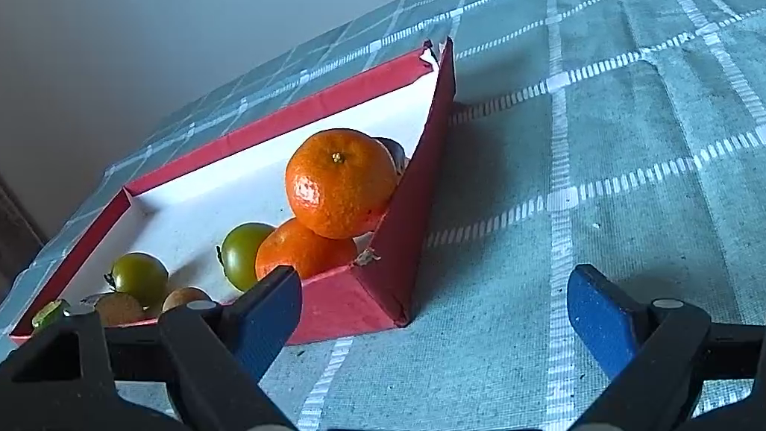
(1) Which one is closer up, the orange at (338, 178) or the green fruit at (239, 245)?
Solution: the orange
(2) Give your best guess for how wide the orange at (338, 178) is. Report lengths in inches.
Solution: around 1.6 inches
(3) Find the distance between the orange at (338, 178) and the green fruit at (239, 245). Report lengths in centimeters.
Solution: around 7.9 centimeters
